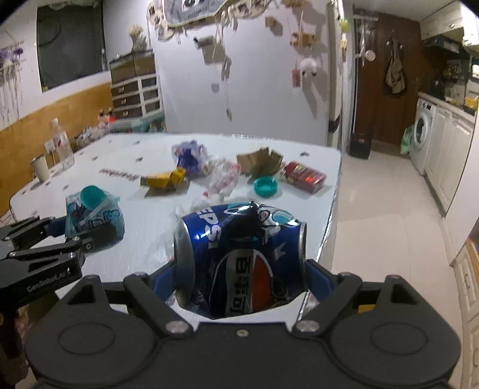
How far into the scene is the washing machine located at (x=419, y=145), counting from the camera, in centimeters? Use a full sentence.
Seen from the camera, the washing machine located at (x=419, y=145) lies at a depth of 190.7 centimeters.
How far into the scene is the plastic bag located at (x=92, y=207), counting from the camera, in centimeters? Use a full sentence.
Seen from the camera, the plastic bag located at (x=92, y=207) lies at a depth of 16.3 centimeters.
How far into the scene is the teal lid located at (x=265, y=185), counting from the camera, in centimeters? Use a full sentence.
Seen from the camera, the teal lid located at (x=265, y=185) lies at a depth of 45.1 centimeters.
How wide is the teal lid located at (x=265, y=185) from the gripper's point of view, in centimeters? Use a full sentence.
For the teal lid located at (x=265, y=185), the width is 4.8 centimeters.
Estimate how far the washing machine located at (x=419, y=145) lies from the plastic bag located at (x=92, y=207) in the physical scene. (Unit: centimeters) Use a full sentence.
Measured in 3D, the distance from the plastic bag located at (x=92, y=207) to the washing machine located at (x=419, y=145) is 286.3 centimeters.
